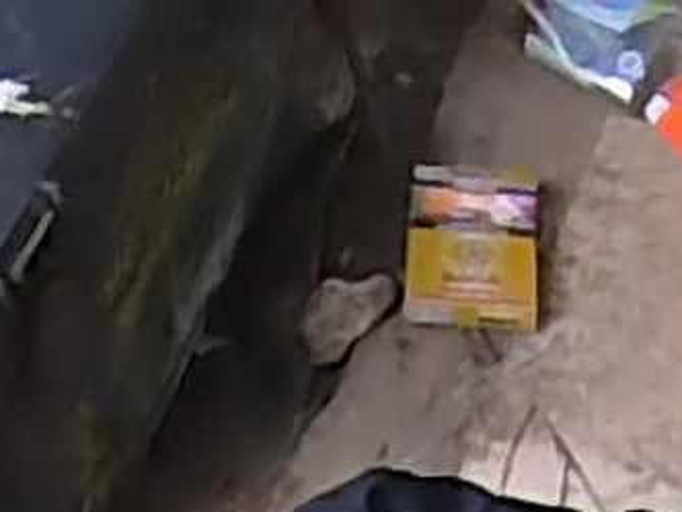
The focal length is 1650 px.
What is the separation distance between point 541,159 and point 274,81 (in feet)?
0.516

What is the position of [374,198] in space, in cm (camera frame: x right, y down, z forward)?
(2.0, -3.3, 95.6)

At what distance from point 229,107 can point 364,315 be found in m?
0.127

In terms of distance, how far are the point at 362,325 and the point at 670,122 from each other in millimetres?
229

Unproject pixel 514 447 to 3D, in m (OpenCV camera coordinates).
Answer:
(0.085, 0.093, 0.813)

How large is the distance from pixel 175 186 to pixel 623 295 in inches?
9.73

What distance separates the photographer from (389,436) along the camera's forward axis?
0.815m

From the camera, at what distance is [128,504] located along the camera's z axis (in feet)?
2.658

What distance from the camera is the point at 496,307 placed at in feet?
2.771

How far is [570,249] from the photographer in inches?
35.27

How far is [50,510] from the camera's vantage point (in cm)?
74.1

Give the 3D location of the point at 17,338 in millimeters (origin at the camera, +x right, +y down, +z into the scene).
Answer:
(-122, 31, 641)

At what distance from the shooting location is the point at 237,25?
32.96 inches

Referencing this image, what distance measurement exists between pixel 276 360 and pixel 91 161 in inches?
9.65

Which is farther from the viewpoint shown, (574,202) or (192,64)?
(574,202)

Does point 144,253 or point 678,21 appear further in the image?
point 678,21

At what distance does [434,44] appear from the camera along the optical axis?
1.034 m

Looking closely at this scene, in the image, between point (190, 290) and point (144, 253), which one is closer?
point (144, 253)

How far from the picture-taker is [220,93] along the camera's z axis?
831 millimetres

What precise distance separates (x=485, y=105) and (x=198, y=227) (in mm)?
216

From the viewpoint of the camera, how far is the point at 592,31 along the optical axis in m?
0.960
